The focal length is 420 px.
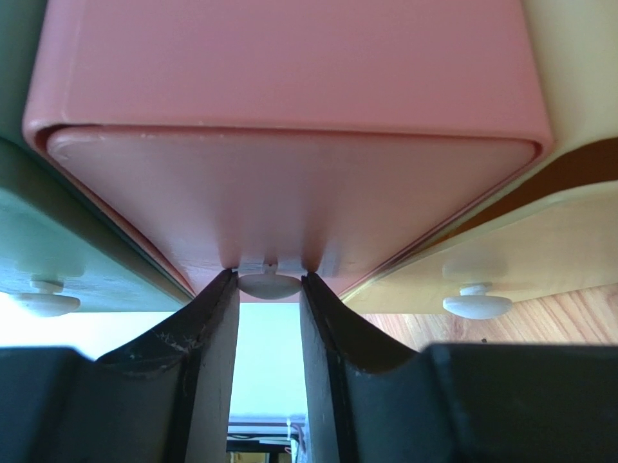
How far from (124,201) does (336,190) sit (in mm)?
41

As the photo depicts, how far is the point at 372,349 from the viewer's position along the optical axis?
0.079 meters

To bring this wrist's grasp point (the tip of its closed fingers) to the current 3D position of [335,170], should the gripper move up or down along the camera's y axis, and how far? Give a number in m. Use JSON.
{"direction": "up", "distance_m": 0.027}

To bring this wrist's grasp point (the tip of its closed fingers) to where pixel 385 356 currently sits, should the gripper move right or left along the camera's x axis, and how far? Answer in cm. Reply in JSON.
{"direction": "right", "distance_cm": 2.8}

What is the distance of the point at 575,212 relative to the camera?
2.93 inches

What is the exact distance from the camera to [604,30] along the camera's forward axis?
0.201 ft

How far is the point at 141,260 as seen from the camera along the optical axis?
0.385 feet

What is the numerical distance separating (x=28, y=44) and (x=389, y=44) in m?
0.054

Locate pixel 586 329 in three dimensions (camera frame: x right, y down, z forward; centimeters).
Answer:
(9.9, 3.5, 15.7)

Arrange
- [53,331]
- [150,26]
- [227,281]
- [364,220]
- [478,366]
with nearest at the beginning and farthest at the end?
1. [478,366]
2. [150,26]
3. [364,220]
4. [227,281]
5. [53,331]

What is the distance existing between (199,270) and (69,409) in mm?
108

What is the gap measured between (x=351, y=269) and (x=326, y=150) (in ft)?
0.257

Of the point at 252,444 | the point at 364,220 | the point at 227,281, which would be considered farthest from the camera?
the point at 252,444

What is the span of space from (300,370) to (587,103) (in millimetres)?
795

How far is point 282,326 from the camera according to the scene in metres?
0.738

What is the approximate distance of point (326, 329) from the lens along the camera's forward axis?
0.296ft

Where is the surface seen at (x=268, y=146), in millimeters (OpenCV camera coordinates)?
(-6, -13, 61)

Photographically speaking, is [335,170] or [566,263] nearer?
[335,170]

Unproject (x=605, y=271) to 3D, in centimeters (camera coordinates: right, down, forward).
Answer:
(8.0, 1.1, 11.9)

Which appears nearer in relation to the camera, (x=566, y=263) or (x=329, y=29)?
(x=329, y=29)

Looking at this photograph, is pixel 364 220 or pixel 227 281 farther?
pixel 227 281

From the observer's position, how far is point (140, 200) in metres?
0.079

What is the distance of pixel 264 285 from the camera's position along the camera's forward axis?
0.136 m

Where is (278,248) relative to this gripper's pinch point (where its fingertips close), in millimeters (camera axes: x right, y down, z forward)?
(6, -12, -35)

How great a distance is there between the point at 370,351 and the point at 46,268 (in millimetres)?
90

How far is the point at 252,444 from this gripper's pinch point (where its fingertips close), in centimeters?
81.3

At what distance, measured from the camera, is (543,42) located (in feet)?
0.211
